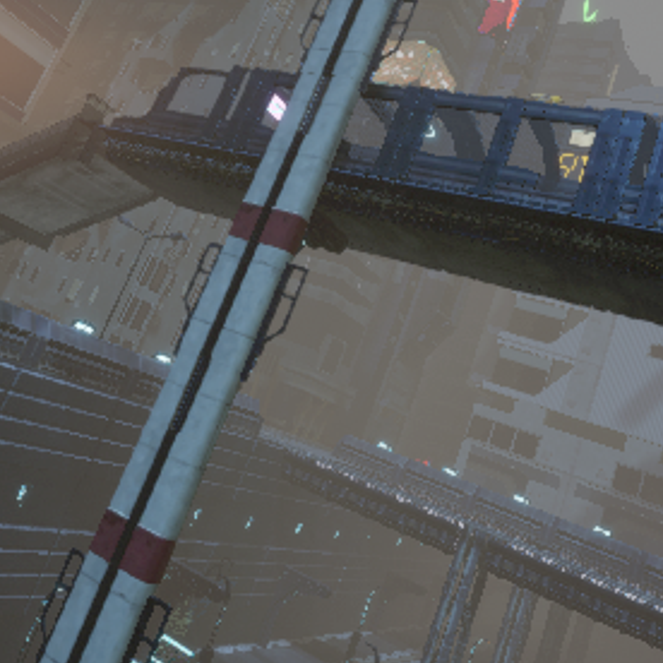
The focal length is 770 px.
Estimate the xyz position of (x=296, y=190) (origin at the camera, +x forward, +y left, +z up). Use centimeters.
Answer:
(2165, 97, 412)

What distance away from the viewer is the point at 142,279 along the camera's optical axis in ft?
182

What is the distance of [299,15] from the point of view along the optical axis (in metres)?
63.0

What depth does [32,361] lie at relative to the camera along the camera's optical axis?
3259 centimetres

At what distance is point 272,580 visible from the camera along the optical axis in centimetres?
5307

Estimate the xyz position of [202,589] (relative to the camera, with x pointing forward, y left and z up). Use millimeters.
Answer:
(42046, 6417, -12695)

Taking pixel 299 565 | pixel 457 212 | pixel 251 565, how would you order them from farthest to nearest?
1. pixel 299 565
2. pixel 251 565
3. pixel 457 212

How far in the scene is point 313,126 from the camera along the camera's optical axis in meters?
22.1

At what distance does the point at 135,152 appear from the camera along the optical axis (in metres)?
27.1

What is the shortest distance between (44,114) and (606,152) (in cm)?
5730

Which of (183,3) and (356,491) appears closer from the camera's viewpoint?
(356,491)

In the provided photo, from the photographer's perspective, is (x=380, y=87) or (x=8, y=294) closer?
(x=380, y=87)

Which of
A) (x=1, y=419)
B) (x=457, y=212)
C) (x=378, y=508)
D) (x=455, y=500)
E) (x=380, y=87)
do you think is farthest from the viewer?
(x=455, y=500)

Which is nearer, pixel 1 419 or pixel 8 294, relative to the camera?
pixel 1 419

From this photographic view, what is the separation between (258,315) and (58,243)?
147 ft

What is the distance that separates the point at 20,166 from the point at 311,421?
54333 millimetres

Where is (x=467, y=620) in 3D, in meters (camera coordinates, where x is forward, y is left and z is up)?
(45.24, -7.64, -15.55)

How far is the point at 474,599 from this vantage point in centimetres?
4536

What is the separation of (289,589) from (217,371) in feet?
116

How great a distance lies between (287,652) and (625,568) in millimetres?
22927

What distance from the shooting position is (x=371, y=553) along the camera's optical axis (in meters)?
65.8

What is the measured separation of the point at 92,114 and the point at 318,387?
52.4 m

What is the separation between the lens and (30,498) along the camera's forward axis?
34.4 m
